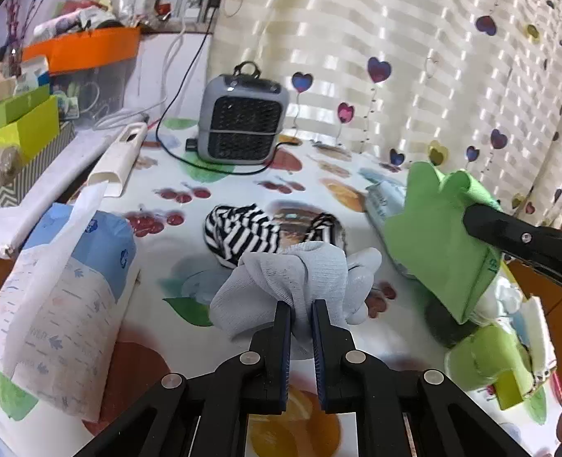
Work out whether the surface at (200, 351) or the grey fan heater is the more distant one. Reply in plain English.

The grey fan heater is further.

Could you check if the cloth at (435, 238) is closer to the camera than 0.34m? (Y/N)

Y

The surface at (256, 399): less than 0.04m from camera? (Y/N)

N

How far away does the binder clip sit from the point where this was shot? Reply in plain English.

This image doesn't seem to have a binder clip in it.

